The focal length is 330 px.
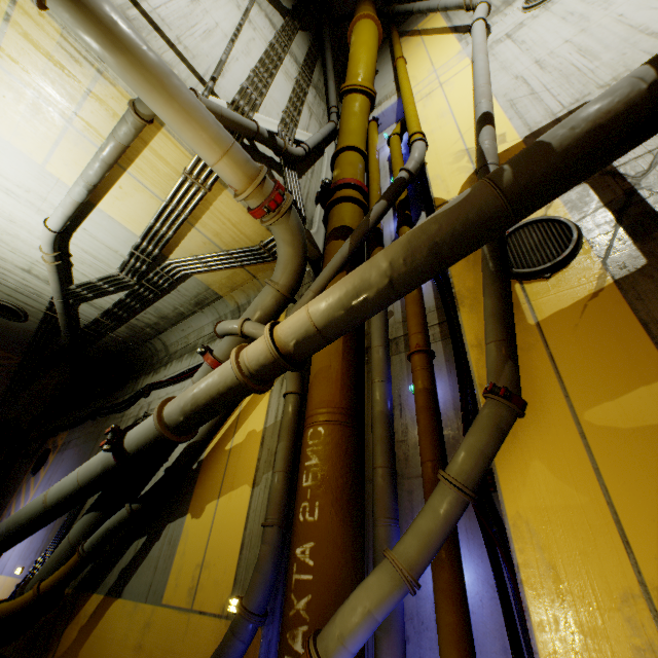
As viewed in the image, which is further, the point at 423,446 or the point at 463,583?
the point at 423,446

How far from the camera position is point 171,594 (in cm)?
416

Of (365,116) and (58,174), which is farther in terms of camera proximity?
(365,116)

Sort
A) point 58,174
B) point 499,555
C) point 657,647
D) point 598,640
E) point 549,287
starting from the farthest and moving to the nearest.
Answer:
point 58,174
point 549,287
point 499,555
point 598,640
point 657,647

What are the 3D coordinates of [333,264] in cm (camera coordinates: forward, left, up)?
(519, -7, 101)

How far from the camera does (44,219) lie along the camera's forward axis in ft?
18.7

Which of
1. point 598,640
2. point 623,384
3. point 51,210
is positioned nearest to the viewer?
point 598,640

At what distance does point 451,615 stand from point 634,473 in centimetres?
163

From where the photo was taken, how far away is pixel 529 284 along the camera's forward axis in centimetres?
338

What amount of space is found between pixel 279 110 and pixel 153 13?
9.21 ft

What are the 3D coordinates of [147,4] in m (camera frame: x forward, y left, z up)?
(4.76, 2.62, 4.69)

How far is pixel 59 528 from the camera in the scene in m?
7.17

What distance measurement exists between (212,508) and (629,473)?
456 centimetres

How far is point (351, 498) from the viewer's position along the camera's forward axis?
3340mm

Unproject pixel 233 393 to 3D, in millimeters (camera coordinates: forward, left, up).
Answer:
(3809, 1101, -744)

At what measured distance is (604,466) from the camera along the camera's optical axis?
7.57ft

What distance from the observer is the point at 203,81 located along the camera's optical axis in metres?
5.24

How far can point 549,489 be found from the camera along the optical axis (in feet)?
7.95

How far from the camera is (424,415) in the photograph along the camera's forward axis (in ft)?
11.1

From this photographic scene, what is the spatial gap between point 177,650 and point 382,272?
4699 mm

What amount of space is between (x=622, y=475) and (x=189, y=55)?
738 cm

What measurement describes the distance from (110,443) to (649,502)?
5455 mm
